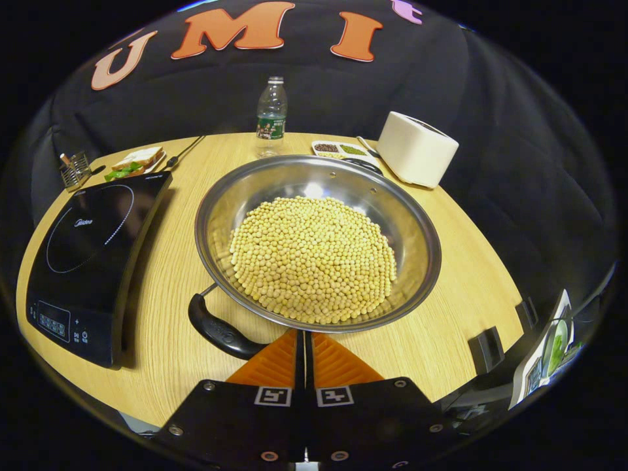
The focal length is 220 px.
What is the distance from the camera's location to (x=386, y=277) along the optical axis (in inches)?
8.83

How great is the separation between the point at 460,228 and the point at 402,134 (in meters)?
0.27

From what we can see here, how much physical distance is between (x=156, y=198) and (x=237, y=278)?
18.3cm

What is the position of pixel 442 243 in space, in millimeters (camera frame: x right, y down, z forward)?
(225, 13, 317)

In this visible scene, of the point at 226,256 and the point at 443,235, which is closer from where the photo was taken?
the point at 226,256

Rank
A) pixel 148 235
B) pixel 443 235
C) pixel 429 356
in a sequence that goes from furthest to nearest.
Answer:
pixel 443 235, pixel 148 235, pixel 429 356

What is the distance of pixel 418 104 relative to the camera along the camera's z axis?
580mm

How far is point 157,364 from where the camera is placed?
0.408ft

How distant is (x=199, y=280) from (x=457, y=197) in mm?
955

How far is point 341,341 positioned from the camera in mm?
182

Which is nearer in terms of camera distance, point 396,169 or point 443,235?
point 443,235

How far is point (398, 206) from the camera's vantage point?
261 millimetres

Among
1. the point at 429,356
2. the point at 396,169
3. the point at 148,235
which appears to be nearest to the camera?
the point at 429,356

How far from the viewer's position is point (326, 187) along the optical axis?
29.3 centimetres

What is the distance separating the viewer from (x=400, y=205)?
257 mm

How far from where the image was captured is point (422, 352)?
0.18m

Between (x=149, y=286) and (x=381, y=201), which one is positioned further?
(x=381, y=201)

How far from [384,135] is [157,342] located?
0.67 m

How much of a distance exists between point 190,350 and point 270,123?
1.425 ft

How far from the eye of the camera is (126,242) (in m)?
0.17

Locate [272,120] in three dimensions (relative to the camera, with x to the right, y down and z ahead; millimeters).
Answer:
(-78, -259, 350)

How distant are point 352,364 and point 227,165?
0.45m

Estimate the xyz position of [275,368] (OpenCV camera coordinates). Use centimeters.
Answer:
(-1.9, 7.9, 8.8)
